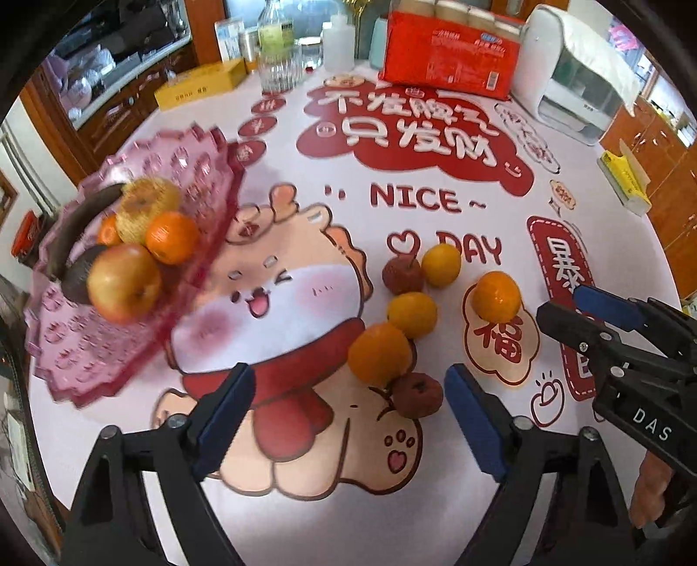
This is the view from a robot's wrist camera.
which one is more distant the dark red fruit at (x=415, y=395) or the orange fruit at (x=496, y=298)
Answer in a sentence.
Of the dark red fruit at (x=415, y=395) and the orange fruit at (x=496, y=298), the more distant from the viewpoint is the orange fruit.
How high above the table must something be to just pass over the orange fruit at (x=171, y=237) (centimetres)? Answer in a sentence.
Measured up from the table, the highest point of the orange fruit at (x=171, y=237) is at 5.8 cm.
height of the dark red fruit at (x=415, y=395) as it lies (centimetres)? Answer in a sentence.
In this pose, the height of the dark red fruit at (x=415, y=395) is 2.5 cm.
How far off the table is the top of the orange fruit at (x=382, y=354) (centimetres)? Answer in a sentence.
The top of the orange fruit at (x=382, y=354) is 4.0 cm above the table.
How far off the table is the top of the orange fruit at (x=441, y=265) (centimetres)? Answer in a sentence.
The top of the orange fruit at (x=441, y=265) is 2.7 cm above the table.
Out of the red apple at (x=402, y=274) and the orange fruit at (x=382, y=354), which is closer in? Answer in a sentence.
Looking at the red apple at (x=402, y=274) and the orange fruit at (x=382, y=354), what sits nearer the lens is the orange fruit.
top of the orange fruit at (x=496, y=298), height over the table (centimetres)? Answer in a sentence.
Measured up from the table, the highest point of the orange fruit at (x=496, y=298) is at 3.4 cm.
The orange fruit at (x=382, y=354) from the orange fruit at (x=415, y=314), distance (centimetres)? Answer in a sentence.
The real-world distance between the orange fruit at (x=382, y=354) and the orange fruit at (x=415, y=314) is approximately 3.9 cm.
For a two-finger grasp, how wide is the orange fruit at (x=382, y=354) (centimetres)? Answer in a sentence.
The breadth of the orange fruit at (x=382, y=354) is about 3.8 cm.
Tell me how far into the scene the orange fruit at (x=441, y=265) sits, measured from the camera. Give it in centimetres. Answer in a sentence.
Relative to the camera, the orange fruit at (x=441, y=265) sits at a depth of 19.0 cm.
